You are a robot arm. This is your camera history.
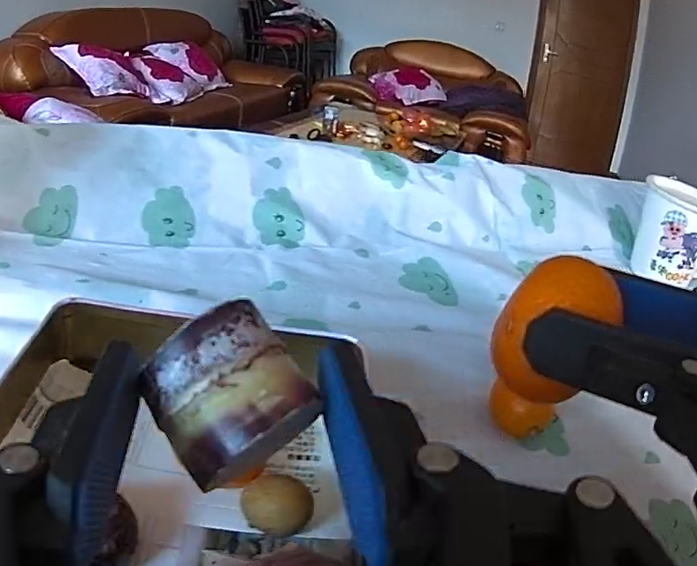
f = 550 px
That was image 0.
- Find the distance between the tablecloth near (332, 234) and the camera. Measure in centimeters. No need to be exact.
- 46 cm
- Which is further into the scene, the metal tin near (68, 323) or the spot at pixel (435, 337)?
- The spot at pixel (435, 337)
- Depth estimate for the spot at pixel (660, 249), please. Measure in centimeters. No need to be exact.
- 49 cm
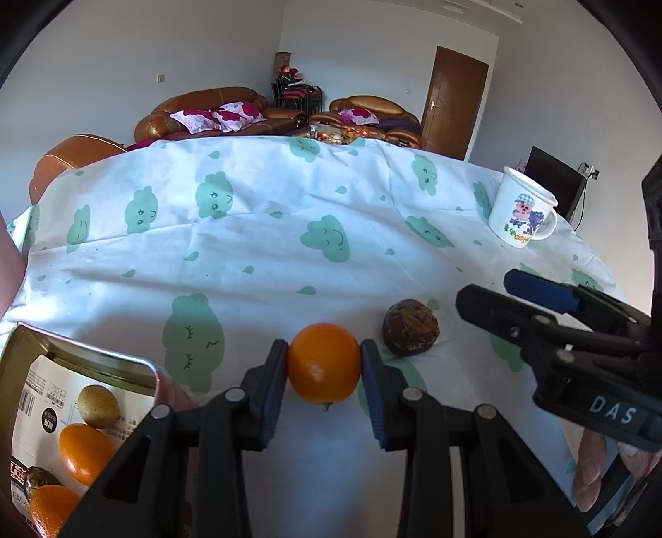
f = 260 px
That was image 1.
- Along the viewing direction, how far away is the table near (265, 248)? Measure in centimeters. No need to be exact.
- 21 cm
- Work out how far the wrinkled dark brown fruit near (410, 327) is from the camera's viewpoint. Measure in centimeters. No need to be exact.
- 15 cm
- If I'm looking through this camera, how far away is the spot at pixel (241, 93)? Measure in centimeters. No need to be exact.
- 247 cm
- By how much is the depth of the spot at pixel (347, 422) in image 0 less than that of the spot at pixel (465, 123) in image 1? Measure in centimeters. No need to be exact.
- 293 cm
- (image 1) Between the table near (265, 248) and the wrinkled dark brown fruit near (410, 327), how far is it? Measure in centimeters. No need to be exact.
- 14 cm
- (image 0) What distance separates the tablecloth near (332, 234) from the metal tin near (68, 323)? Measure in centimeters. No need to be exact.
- 26 cm
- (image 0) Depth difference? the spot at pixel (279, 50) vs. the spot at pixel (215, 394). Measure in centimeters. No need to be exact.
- 384 cm
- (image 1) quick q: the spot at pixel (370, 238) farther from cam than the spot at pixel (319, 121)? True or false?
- False
